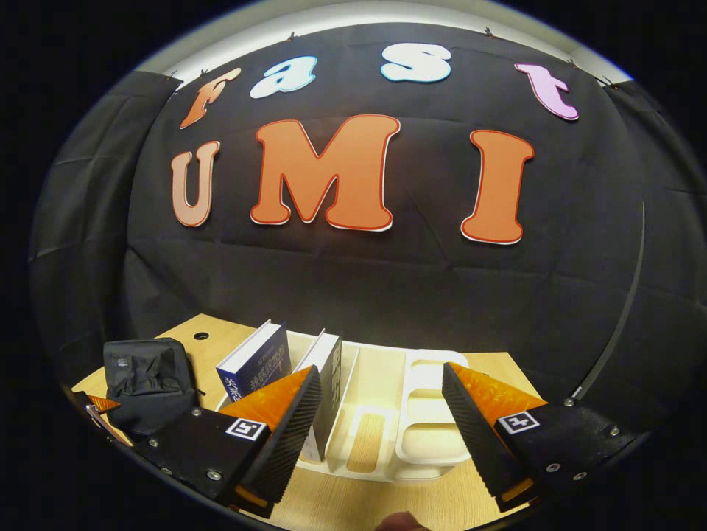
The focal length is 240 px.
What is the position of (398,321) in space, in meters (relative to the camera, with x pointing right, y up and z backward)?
(0.115, -0.164, -0.584)

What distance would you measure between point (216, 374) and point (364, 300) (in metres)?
0.435

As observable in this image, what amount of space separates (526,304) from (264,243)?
2.307 feet

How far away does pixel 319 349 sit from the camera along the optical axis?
0.903ft

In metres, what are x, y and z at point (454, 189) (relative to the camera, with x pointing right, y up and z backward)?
(0.205, 0.180, -0.434)

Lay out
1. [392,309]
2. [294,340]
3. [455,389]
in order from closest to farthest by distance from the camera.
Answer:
1. [455,389]
2. [294,340]
3. [392,309]

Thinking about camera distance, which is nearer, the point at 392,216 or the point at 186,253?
the point at 392,216

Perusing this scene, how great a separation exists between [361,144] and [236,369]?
495 mm

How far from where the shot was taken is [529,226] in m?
0.420

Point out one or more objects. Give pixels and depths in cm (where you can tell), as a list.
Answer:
- schoolbag (146, 383)
- bookshelf (423, 413): 22.4 cm
- blue book (257, 361): 26.1 cm

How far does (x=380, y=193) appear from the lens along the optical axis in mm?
470

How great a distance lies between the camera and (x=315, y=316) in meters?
0.634

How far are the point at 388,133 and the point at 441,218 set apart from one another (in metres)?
0.235

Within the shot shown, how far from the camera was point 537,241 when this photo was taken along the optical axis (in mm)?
426

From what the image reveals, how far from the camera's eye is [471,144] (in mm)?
391

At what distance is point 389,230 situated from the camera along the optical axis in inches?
19.62

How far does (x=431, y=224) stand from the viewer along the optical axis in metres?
0.473

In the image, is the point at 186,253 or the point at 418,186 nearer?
the point at 418,186
